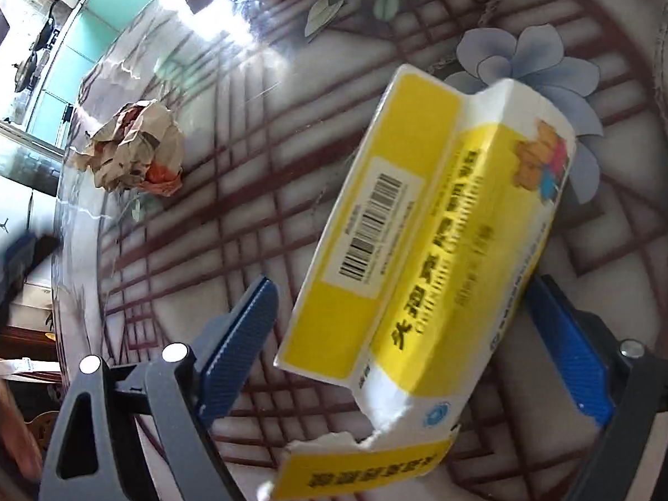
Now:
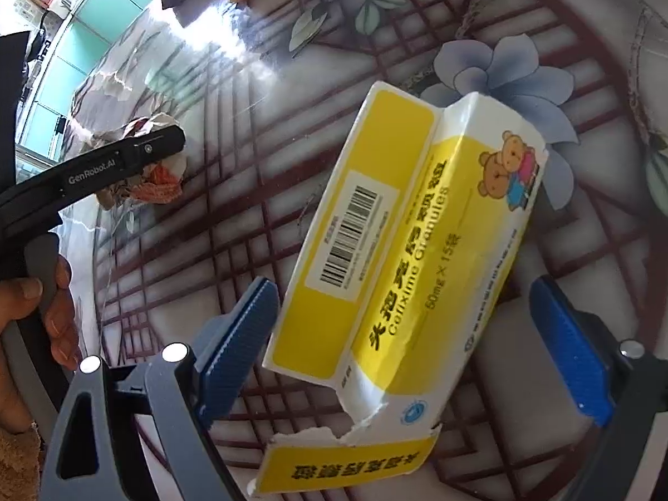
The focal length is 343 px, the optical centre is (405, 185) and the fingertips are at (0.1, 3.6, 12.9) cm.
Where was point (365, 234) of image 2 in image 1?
[388, 225]
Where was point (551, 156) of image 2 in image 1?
[578, 149]
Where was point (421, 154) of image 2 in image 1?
[448, 142]
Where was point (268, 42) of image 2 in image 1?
[282, 27]
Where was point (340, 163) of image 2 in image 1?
[364, 149]
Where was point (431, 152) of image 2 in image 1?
[459, 140]
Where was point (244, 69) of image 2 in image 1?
[256, 55]
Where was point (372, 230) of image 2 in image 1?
[396, 221]
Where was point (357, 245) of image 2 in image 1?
[380, 236]
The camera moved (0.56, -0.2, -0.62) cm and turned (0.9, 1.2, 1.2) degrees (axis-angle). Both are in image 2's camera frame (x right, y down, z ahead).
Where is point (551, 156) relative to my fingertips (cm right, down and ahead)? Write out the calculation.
Same point in image 1: (578, 149)
Lens distortion: too large to triangulate
Estimated depth: about 13.4 cm
Right of the camera: about 6.1 cm
Down from the camera: about -1.2 cm
From the fingertips = (right, down, depth) - fingertips = (6.1, -1.2, 13.4) - (0.1, 3.6, 12.9) = (6.0, -4.8, 0.5) cm
Between the fingers? no
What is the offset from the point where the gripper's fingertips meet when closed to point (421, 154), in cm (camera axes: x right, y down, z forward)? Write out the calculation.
Same point in image 1: (448, 142)
Lens distortion: small
Without the rotation = (448, 142) rotated by (-0.9, -1.2, -1.2) degrees = (440, 147)
Shift in x = 440 - 421 = 19 px
Pixels from centre = 440 - 405 = 35 px
Depth = (focal length * move right - pixels from centre * move ahead) / shift = (343 * 0.56 - 35 * (-0.62)) / 19 = (192.08 - (-21.7)) / 19 = 213.78 / 19 = 11.3 cm
Right of the camera = (x - centre x) * depth / focal length = (421 - 405) * 11.3 / 343 = 0.5 cm
Down from the camera = (y - centre y) * depth / focal length = (154 - 185) * 11.3 / 343 = -1.0 cm
From the fingertips = (right, down, depth) - fingertips = (0.5, -1.0, 11.3) - (0.1, 3.6, 12.9) = (0.4, -4.6, -1.6) cm
Between the fingers? no
